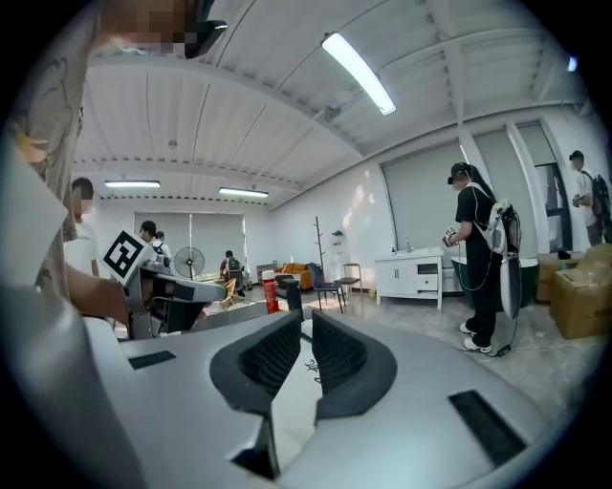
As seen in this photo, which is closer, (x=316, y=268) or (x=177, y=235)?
(x=316, y=268)

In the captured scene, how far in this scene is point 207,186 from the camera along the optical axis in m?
3.30

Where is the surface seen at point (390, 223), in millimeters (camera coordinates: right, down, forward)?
(1652, -362, 2537)

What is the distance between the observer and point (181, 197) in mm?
3471

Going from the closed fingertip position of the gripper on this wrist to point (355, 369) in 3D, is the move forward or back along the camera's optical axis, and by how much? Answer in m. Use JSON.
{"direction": "back", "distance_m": 0.050}

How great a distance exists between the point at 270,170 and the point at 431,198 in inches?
133.25

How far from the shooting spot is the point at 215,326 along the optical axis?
21.32 inches

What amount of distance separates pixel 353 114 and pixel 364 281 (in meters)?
3.06

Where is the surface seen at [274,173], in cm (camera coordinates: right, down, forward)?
(-73.2, -167.4, 329.8)

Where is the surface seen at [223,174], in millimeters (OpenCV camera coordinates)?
(-1756, -1455, 2706)

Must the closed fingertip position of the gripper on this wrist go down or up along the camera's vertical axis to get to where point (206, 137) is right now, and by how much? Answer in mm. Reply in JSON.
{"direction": "up", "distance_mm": 1733}

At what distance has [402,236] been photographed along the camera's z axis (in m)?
2.43

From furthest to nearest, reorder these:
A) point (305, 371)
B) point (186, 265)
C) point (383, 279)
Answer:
point (186, 265), point (383, 279), point (305, 371)

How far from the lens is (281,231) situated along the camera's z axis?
4.90m

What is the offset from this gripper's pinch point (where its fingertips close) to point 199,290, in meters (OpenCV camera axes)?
(-0.139, 0.015, 0.062)

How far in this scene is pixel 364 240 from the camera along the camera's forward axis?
9.502 ft

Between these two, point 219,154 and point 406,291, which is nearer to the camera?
point 406,291

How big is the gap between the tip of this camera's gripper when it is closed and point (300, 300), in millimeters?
470

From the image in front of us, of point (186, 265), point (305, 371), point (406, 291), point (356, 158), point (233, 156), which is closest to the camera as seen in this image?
point (305, 371)

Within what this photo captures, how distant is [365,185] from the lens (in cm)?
285.5

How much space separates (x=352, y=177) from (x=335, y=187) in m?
0.50

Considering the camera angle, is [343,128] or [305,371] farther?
[343,128]

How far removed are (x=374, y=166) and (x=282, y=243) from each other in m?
3.51

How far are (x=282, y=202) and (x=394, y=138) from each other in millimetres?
3578

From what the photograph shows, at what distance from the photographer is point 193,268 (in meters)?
3.42

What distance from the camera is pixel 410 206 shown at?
2.30m

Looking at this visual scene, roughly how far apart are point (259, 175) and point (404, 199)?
10.280 ft
